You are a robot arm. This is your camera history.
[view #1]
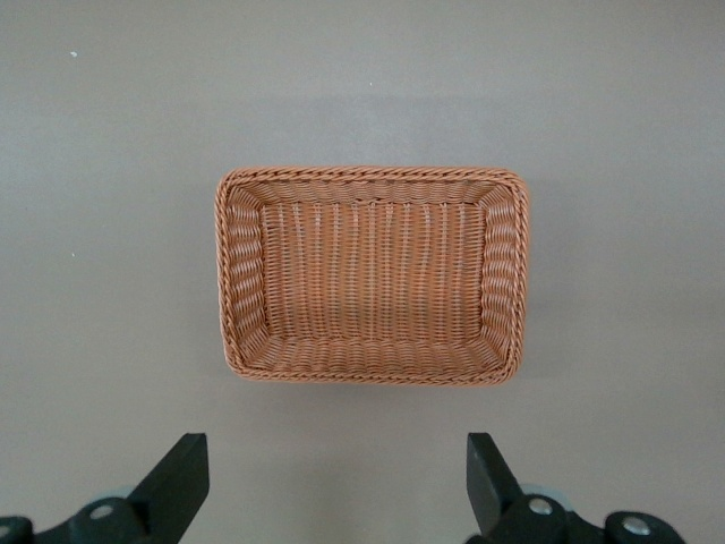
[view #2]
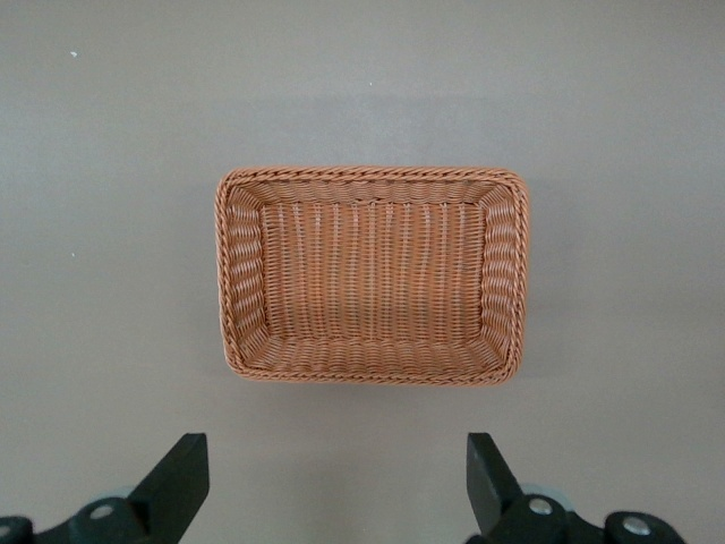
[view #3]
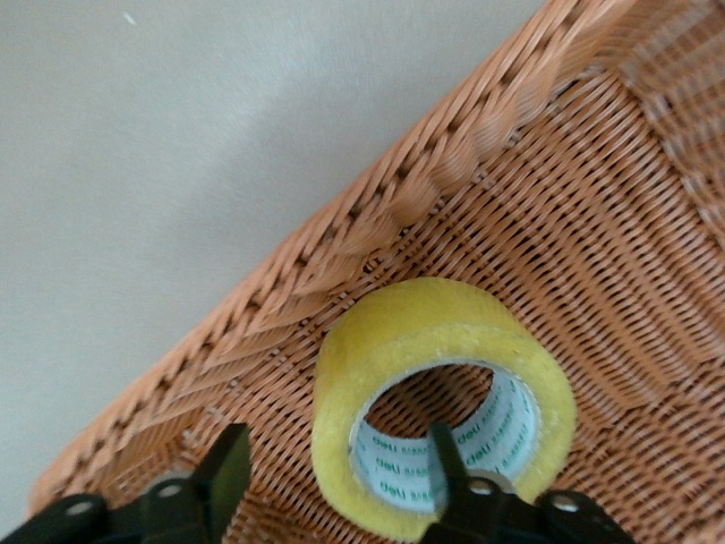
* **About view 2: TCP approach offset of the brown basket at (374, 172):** 12.8 inches
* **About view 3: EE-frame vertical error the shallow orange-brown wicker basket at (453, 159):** up by 4.1 inches
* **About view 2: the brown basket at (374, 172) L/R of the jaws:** right
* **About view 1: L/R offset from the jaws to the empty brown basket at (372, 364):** right by 0.7 inches
